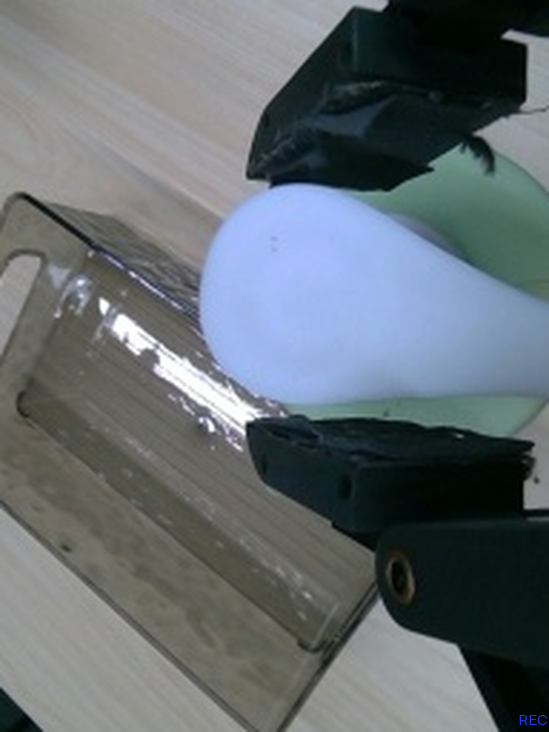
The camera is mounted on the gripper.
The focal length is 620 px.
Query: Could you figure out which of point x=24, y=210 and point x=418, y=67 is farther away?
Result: point x=24, y=210
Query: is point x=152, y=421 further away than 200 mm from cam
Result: yes
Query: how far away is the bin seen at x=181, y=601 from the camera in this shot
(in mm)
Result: 339
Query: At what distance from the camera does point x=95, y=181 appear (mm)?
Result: 383
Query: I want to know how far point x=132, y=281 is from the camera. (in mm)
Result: 378
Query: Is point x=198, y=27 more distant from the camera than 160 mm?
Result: yes
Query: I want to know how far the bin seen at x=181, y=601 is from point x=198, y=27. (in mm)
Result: 322
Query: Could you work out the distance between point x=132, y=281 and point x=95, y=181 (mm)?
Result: 68
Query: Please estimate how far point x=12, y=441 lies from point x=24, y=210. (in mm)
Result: 147
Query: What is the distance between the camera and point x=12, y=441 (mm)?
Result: 386
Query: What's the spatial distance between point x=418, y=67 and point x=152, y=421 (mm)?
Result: 329
